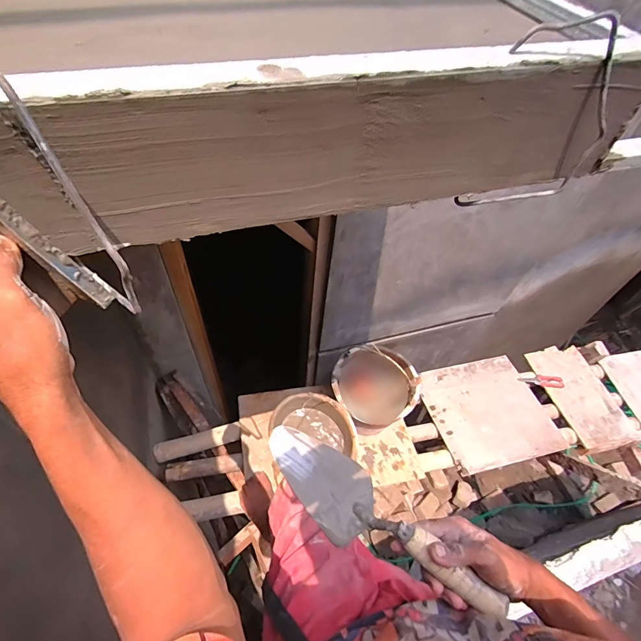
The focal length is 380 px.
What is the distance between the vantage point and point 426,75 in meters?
0.31

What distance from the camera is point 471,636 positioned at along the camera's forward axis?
0.36 meters

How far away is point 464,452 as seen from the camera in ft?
4.26

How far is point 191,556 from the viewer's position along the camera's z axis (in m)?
0.29

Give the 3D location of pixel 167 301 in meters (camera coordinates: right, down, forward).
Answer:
(-0.487, -0.060, 1.195)

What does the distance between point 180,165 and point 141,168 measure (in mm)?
30

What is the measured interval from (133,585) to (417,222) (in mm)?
1116

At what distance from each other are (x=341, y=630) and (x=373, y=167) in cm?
54.7

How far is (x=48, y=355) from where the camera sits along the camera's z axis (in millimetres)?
230

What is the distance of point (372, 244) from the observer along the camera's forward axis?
1.22 metres

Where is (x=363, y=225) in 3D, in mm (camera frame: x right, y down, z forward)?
(125, -279, 1126)

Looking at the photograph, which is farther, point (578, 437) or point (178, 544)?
point (578, 437)

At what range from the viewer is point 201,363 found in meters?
1.45

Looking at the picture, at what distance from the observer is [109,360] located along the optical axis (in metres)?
0.95

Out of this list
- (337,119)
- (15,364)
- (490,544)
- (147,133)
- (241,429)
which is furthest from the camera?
(241,429)

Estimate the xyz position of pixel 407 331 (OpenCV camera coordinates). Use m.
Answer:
(0.407, 0.055, 1.800)

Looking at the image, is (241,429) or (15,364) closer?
(15,364)

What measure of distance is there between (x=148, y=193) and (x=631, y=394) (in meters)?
1.94

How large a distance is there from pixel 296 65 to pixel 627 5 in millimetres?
1023

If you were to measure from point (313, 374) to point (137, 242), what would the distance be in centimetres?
149.0

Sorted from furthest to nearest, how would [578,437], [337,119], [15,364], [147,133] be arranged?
1. [578,437]
2. [337,119]
3. [147,133]
4. [15,364]

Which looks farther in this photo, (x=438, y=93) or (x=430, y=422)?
(x=430, y=422)

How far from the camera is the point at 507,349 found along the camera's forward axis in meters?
2.14
